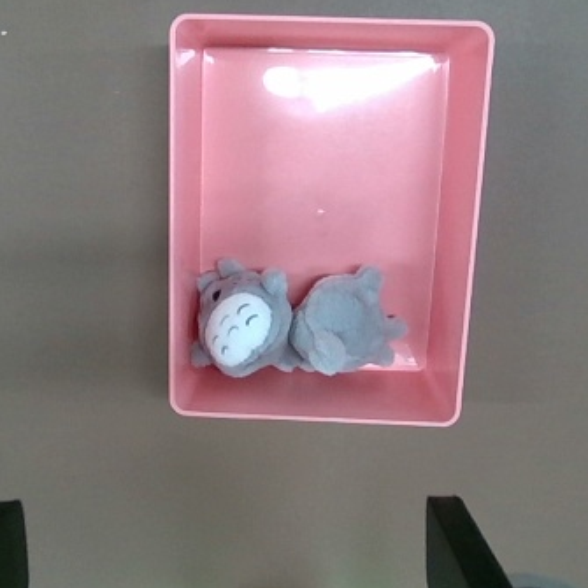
Prompt: Would the fingertips end up short of the pink bin seen at (464, 227) if the gripper moved forward exactly 0.3 m?
A. No
B. Yes
Response: B

Prompt: If I jog the gripper right, will it be heading away from the pink bin seen at (464, 227)?
A. No
B. Yes
Response: A

Prompt: What horizontal direction, left or right, takes the pink bin seen at (464, 227) to the small grey plush toy in this picture?
A. left
B. right
Response: A

Prompt: relative to the pink bin seen at (464, 227), is the small grey plush toy down or up in the photo
A. up
B. down
Response: B

Prompt: would the gripper's fingertips end up beyond the small grey plush toy after going 0.2 m forward?
A. No
B. Yes
Response: A

